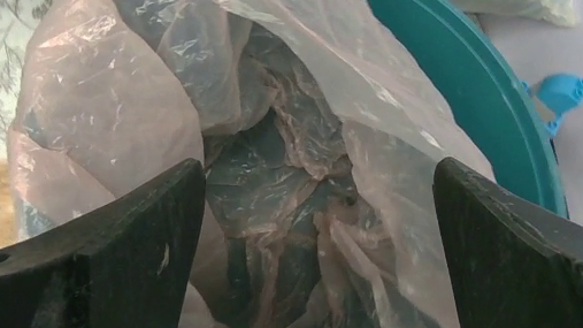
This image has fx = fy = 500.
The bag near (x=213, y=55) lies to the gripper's left.
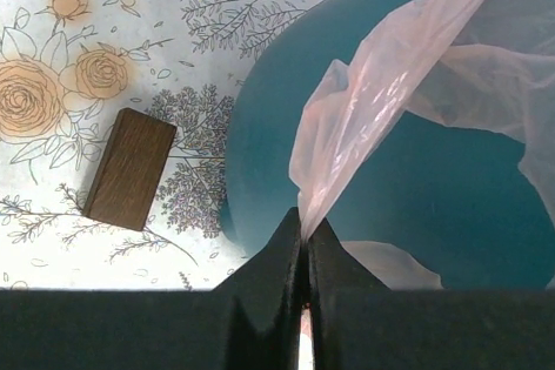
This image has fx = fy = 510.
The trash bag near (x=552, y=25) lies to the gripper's right.
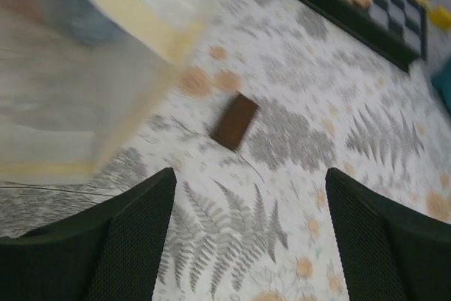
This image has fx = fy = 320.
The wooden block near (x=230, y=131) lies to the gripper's left.
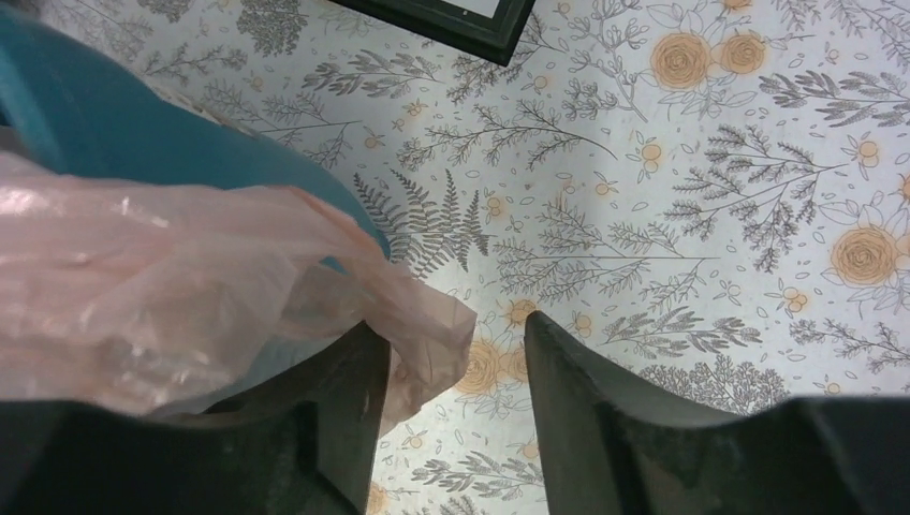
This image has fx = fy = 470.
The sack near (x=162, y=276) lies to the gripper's left.
